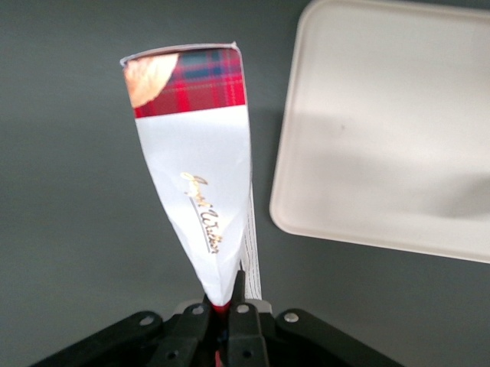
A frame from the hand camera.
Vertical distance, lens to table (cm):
35.3
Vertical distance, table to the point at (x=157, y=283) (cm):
0.0
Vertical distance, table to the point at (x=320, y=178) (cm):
0.0
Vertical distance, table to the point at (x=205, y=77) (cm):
24.2
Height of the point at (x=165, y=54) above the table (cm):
24.4
